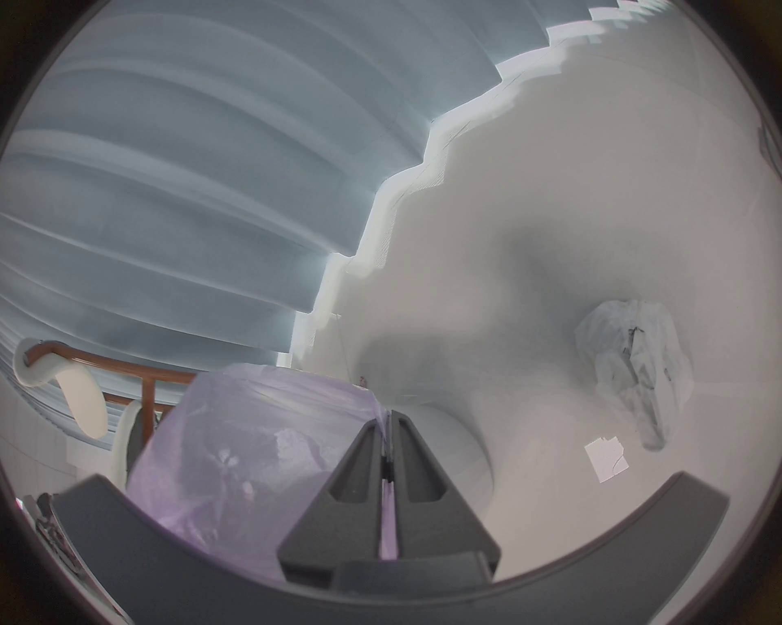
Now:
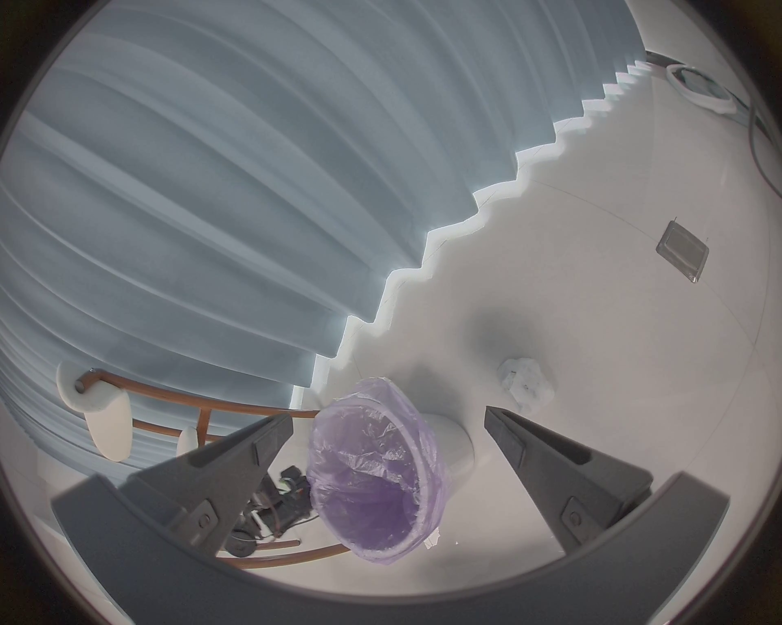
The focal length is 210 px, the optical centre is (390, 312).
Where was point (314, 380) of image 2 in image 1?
[294, 343]
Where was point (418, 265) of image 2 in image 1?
[418, 160]
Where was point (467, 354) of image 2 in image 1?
[508, 295]
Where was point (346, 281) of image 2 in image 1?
[308, 194]
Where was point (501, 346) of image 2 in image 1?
[579, 277]
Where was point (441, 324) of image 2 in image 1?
[457, 243]
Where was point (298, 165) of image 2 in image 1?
[210, 42]
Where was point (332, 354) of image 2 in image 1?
[308, 307]
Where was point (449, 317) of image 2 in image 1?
[470, 230]
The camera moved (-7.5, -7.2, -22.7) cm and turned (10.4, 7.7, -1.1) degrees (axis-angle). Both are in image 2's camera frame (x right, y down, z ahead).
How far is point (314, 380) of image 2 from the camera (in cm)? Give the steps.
Same point in image 1: (294, 343)
Lens distortion: small
Without the rotation = (294, 343) rotated by (-10.4, -7.7, 1.1) degrees = (251, 385)
Disparity in x = 251 − 314 = -63 px
Pixels from centre = 251 − 390 = -139 px
Depth = (focal length × move right − pixels from centre × move ahead) ÷ disparity = (210 × (-7.5) − (-139) × (-22.7)) ÷ (-63) = (-1575 − 3155.3) ÷ (-63) = -4730.3 ÷ (-63) = 75.1 cm
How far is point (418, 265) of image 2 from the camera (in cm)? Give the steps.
Same point in image 1: (418, 160)
Lens distortion: too large to triangulate
Depth by eye ≈ 64.0 cm
